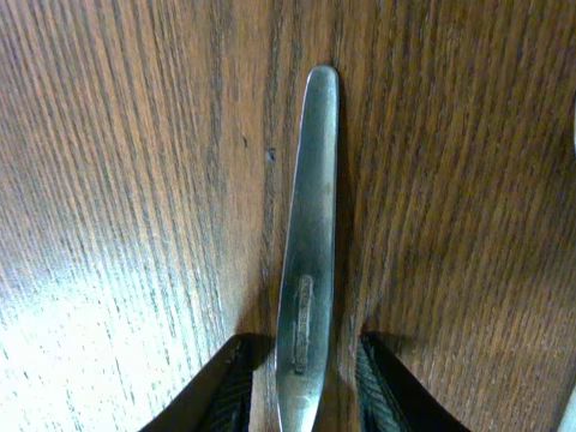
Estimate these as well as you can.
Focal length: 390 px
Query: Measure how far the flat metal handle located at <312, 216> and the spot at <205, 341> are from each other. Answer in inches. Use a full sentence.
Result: The real-world distance between the flat metal handle located at <312, 216> and the spot at <205, 341> is approximately 1.8 inches.
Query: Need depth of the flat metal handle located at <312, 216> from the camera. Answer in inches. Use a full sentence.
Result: Measured from the camera, the flat metal handle located at <312, 216> is 3.0 inches away.
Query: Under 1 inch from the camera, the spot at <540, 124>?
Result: No
